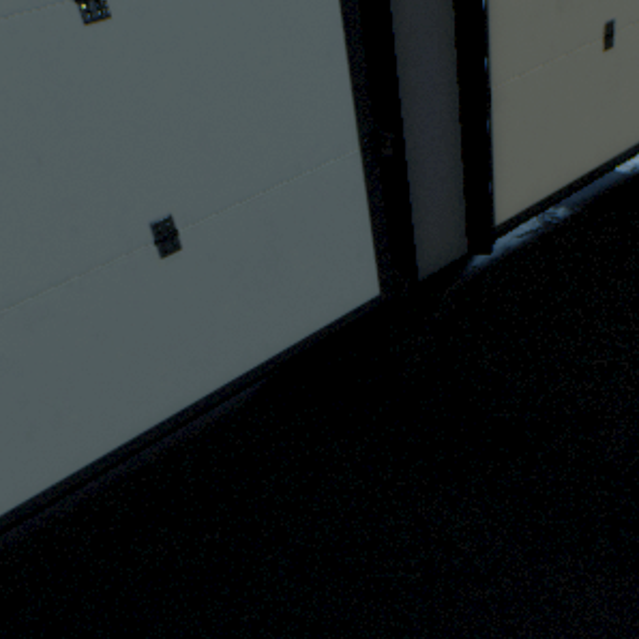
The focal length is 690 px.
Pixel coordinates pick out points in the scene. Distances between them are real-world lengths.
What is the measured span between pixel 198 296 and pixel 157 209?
255mm

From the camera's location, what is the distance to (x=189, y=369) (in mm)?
1910

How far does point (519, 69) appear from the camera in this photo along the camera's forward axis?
257 centimetres

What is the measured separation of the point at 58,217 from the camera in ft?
5.25

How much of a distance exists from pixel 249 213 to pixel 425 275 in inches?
32.3

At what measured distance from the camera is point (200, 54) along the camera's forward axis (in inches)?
69.6

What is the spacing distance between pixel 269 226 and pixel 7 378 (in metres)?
0.82

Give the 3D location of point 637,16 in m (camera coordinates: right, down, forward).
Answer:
(1.19, -1.09, 2.97)

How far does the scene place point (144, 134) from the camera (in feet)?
5.60

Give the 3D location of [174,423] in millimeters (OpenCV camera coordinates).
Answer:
(-417, 307, 1909)

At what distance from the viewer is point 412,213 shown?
241 centimetres

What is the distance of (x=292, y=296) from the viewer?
6.92 ft

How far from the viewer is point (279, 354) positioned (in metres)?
2.12

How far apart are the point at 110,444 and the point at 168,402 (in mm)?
200

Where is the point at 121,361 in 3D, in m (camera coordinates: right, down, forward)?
(-0.52, 0.12, 1.76)

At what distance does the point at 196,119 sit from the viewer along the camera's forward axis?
5.87ft

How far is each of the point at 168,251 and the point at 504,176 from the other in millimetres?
1388
